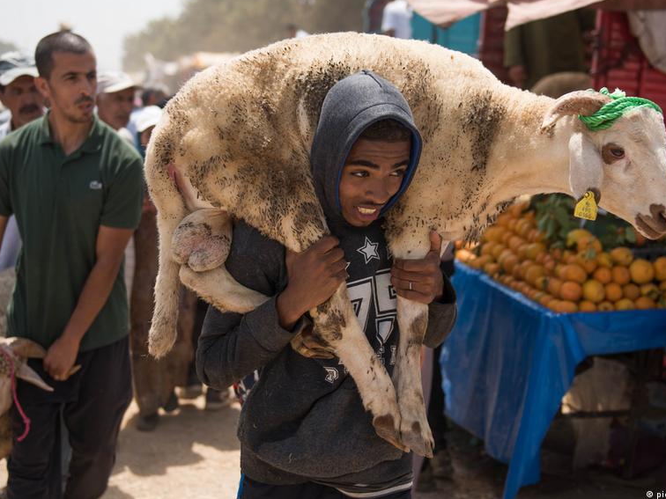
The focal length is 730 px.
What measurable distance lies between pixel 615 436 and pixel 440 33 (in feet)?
21.0

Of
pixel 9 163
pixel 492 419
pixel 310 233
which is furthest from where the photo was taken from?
pixel 492 419

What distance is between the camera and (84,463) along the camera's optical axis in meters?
3.83

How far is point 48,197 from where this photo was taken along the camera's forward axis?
343 centimetres

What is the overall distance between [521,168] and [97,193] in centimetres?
206

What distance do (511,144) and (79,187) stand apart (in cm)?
209

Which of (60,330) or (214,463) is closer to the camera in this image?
(60,330)

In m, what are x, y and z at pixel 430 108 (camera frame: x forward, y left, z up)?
(2.19, -0.29, 0.42)

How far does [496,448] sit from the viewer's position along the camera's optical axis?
4.73m

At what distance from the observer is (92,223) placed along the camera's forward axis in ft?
11.4

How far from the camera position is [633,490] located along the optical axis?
15.9ft

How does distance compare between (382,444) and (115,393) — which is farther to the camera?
(115,393)

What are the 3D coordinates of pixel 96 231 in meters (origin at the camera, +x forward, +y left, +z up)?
(3.52, 1.14, 0.09)

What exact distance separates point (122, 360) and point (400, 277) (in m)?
2.21

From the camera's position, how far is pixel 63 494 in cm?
392

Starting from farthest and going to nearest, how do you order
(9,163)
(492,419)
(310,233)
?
1. (492,419)
2. (9,163)
3. (310,233)

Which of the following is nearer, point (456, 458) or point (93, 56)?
point (93, 56)

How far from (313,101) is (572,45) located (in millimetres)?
6299

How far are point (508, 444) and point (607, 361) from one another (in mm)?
1036

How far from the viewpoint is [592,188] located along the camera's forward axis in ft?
7.32

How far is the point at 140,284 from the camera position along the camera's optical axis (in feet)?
18.6

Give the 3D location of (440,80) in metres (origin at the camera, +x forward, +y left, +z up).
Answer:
(2.21, -0.33, 0.51)

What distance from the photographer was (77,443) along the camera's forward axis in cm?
378
